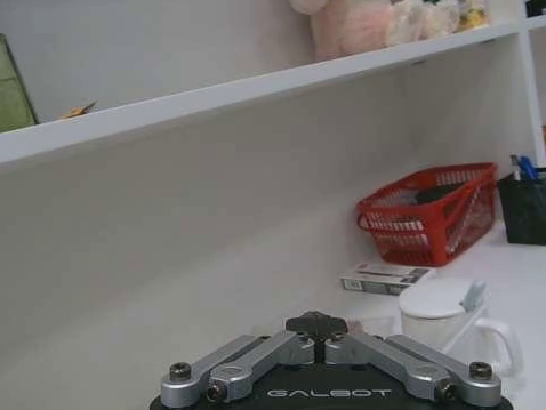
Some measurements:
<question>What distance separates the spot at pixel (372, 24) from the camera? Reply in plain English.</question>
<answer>From the lens, the spot at pixel (372, 24) is about 60.1 cm away.</answer>
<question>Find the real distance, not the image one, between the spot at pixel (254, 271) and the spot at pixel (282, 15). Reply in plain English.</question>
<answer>The spot at pixel (254, 271) and the spot at pixel (282, 15) sit about 40.5 cm from each other.</answer>
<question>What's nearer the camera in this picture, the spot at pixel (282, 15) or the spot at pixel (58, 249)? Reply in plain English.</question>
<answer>Of the spot at pixel (282, 15) and the spot at pixel (58, 249), the shallower in depth is the spot at pixel (58, 249).</answer>
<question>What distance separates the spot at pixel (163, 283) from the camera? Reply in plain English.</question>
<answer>From the viewpoint of this photo, the spot at pixel (163, 283) is 59.4 cm away.</answer>
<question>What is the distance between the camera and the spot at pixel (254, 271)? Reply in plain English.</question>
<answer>Seen from the camera, the spot at pixel (254, 271) lies at a depth of 68.1 cm.</answer>
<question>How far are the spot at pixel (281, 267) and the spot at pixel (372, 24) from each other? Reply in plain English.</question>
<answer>The direct distance between the spot at pixel (281, 267) and the spot at pixel (372, 24) works out to 37.6 cm.</answer>
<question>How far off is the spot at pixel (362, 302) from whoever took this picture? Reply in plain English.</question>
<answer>Along the camera's viewing axis, the spot at pixel (362, 302) is 67.7 cm out.</answer>
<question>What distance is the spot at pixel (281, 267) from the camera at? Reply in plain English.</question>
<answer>The camera's distance to the spot at pixel (281, 267) comes out to 71.1 cm.</answer>
